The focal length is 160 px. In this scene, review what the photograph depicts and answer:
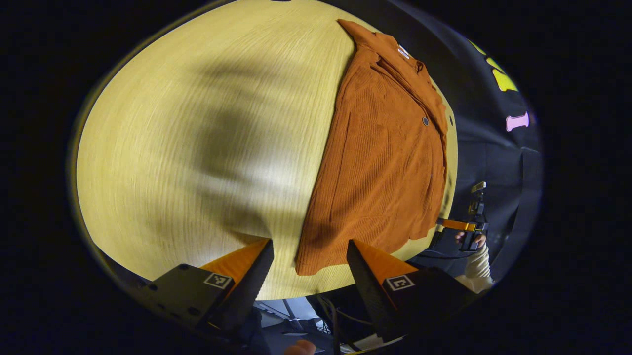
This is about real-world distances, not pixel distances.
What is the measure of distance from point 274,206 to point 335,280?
18.6 centimetres

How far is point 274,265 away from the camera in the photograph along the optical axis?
0.499 ft

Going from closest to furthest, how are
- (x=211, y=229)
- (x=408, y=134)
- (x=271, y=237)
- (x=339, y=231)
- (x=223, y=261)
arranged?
(x=223, y=261)
(x=211, y=229)
(x=271, y=237)
(x=339, y=231)
(x=408, y=134)

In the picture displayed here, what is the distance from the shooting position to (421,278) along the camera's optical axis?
0.207ft

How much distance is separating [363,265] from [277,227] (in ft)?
0.295

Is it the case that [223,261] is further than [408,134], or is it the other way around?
[408,134]

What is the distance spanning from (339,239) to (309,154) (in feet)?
0.394

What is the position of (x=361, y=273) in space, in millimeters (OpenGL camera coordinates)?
(36, -80, -99)

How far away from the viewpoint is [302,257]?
15.9 centimetres

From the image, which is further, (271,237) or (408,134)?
(408,134)

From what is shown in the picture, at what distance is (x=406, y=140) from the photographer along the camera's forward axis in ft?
0.762

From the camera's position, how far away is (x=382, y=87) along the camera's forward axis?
0.193 m

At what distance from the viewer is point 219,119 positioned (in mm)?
106

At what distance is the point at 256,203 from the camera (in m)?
0.134

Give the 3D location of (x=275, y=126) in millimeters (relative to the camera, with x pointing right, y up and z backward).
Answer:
(-36, 56, -132)

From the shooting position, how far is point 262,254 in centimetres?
11.2

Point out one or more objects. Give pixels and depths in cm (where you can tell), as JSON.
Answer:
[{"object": "cream sleeve", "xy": [478, 259]}, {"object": "pale wooden table", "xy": [197, 147], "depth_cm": 10.1}, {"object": "orange ribbed garment", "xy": [389, 158], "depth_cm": 21.2}]

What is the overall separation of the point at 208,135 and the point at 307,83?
4.63 inches
